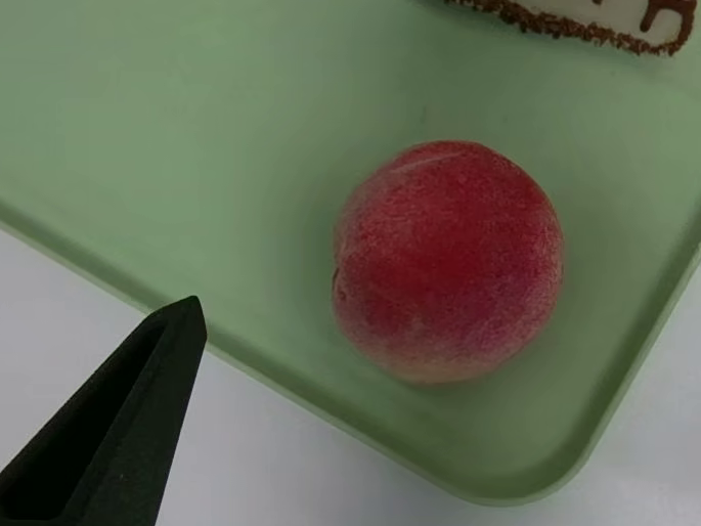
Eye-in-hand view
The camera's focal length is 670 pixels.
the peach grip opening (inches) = 2.6
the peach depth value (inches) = 6.7
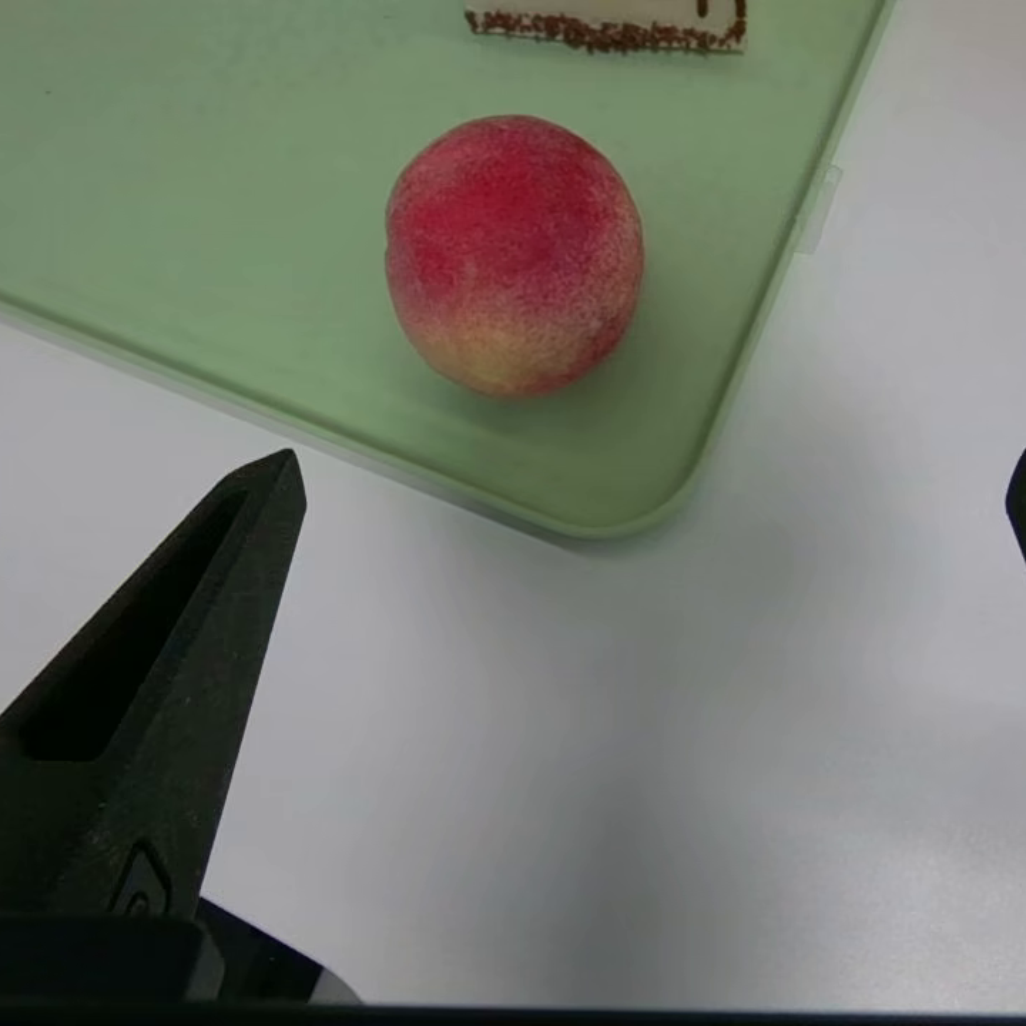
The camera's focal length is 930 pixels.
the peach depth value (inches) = 9.0
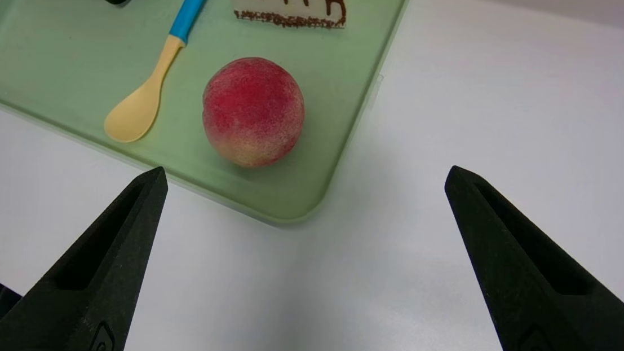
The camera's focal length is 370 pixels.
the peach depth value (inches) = 9.0
